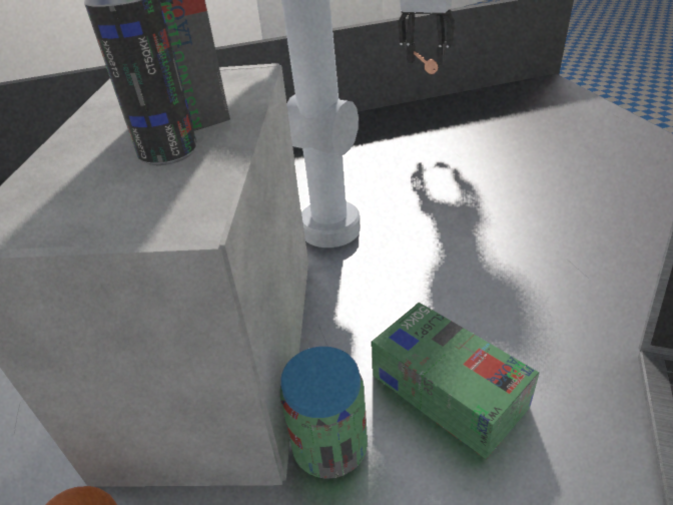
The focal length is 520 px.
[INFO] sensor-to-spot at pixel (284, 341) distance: 0.571 meters
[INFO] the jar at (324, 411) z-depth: 0.468 meters
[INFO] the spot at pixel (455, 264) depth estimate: 0.795 meters
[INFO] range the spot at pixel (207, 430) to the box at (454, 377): 0.258 meters
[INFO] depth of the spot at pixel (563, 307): 0.709 meters
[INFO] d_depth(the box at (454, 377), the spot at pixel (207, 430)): 0.074 meters
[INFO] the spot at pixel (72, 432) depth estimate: 0.487 meters
